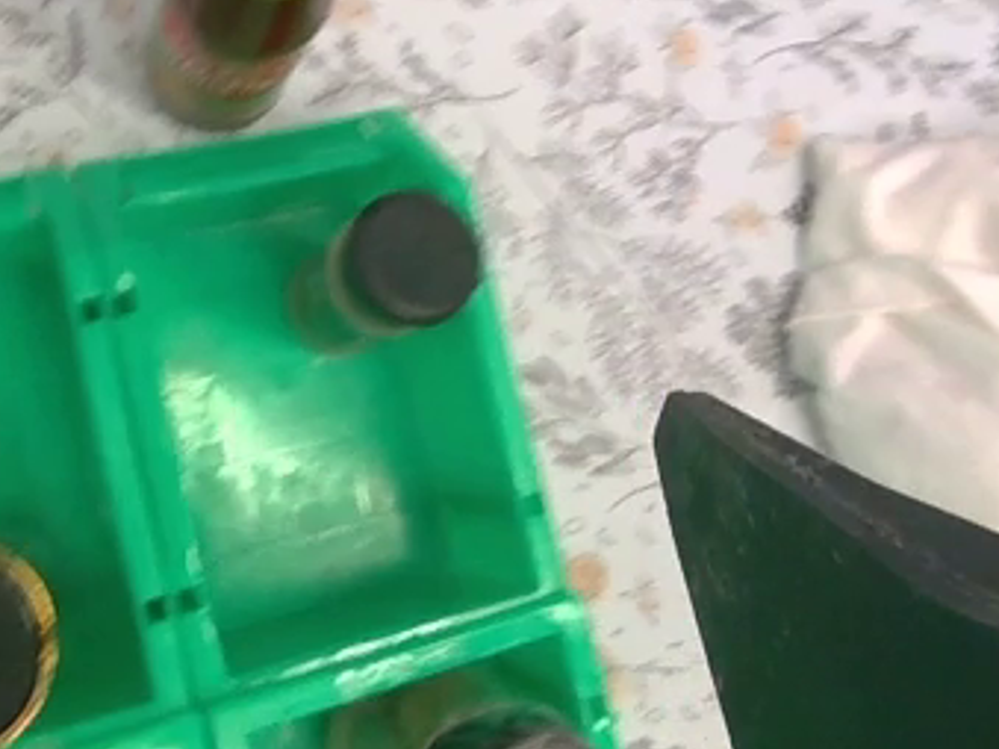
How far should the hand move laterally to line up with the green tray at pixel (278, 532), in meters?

0.018 m to the left

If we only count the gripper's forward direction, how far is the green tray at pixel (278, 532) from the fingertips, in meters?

0.115 m

